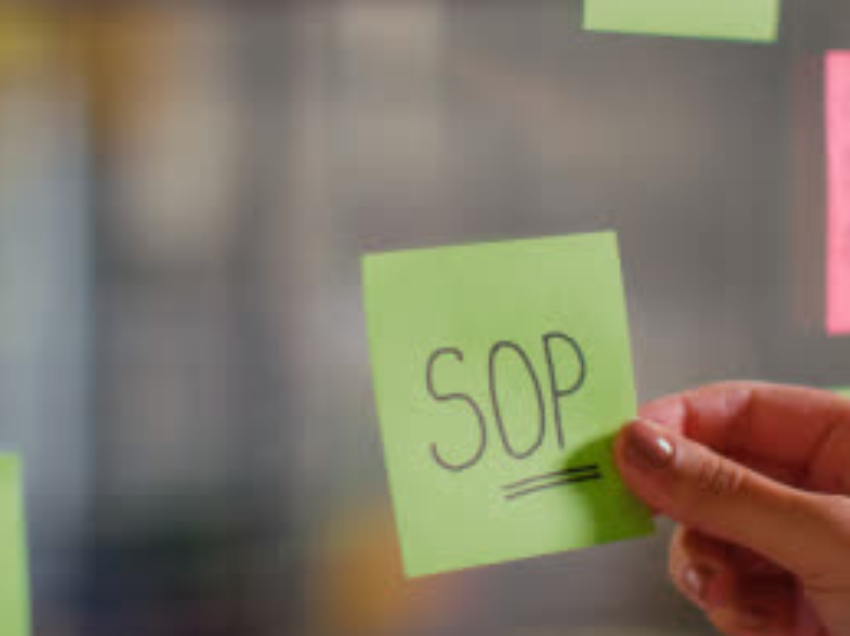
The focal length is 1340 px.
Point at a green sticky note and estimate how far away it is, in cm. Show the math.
Position in the image: (503, 398)
Endpoints: (497, 244), (510, 558)
Span in pixels = √((510 - 497)² + (558 - 244)²) = 314 px
Physical span ≈ 7.3 cm
Depth = focal length · physical span / span in pixels = 1340 · 7.3 / 314 = 31.2 cm
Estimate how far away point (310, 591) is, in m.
0.334
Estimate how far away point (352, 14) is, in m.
0.329
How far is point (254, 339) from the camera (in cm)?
32.9
